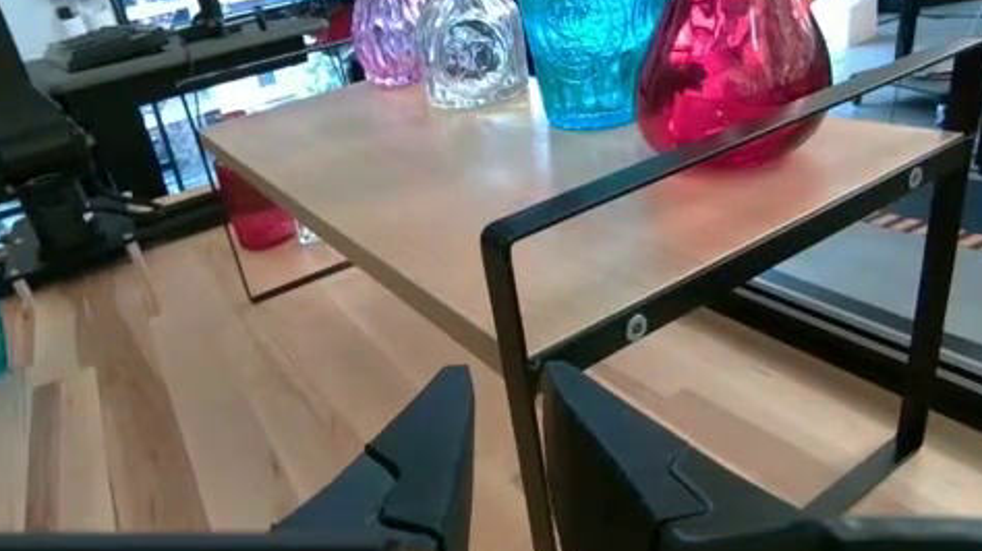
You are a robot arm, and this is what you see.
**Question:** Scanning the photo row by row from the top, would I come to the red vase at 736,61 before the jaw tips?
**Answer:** yes

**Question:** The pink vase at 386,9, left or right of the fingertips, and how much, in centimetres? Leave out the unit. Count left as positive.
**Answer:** +5.2

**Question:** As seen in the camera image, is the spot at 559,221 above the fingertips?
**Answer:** yes

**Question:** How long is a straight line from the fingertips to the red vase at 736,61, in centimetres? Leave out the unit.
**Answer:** 17.5

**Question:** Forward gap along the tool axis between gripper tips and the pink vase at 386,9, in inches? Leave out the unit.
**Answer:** 16.1

